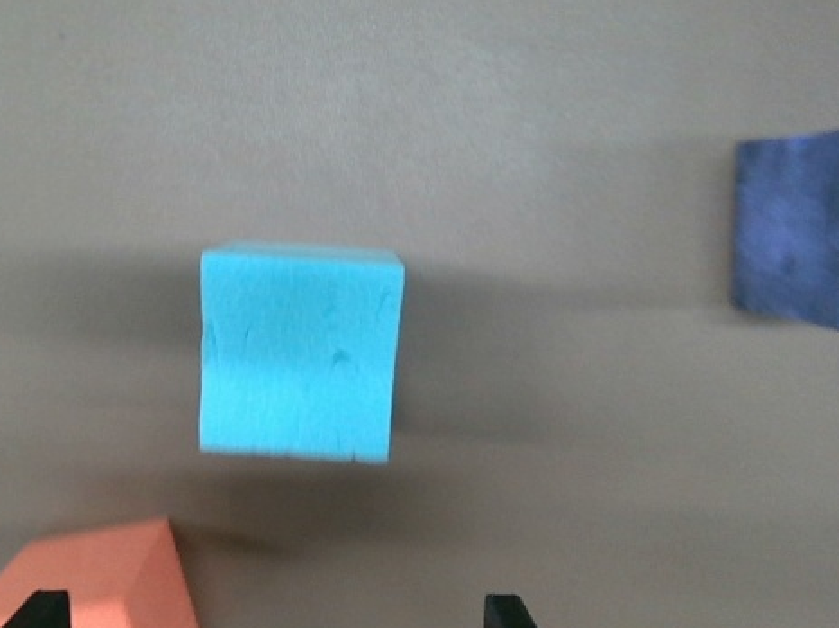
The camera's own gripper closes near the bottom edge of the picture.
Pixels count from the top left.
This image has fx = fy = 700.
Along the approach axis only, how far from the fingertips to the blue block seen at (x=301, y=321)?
4.3cm
